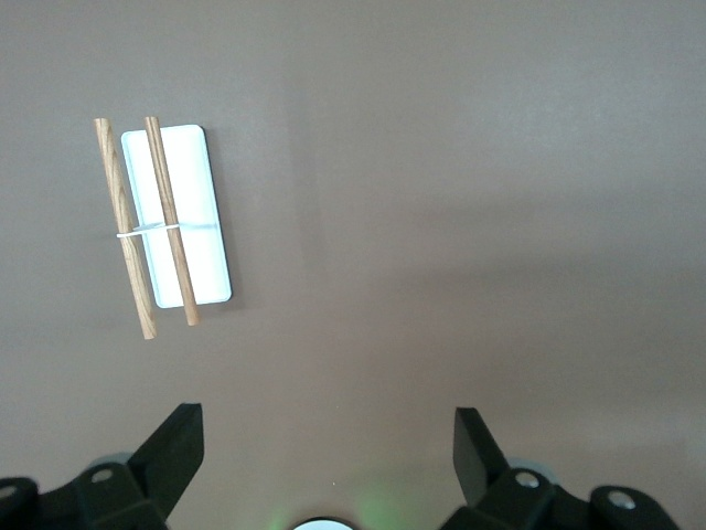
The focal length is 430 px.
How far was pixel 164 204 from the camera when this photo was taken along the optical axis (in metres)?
0.479

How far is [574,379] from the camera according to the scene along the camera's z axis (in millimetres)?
667

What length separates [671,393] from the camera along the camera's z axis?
68.1 cm

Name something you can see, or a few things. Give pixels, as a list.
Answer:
- rack (178, 220)

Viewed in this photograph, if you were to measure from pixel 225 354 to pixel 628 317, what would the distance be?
0.612 meters

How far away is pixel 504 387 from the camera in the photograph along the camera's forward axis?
0.665 meters

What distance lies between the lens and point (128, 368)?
2.074ft

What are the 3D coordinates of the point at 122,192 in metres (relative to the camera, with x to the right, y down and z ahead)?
(-0.248, -0.082, 0.452)

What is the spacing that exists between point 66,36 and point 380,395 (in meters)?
0.642

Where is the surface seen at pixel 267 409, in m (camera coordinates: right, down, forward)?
(-0.137, 0.214, 0.656)

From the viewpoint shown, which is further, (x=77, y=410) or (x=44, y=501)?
(x=77, y=410)

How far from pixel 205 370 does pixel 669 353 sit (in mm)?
717

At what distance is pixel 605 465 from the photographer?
70.5 centimetres

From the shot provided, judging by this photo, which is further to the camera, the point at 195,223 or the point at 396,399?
the point at 396,399

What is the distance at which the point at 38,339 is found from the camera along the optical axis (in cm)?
61.6

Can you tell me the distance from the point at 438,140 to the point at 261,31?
26.7 centimetres

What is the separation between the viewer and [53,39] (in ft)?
1.744

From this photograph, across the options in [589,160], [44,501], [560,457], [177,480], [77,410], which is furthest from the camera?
[560,457]
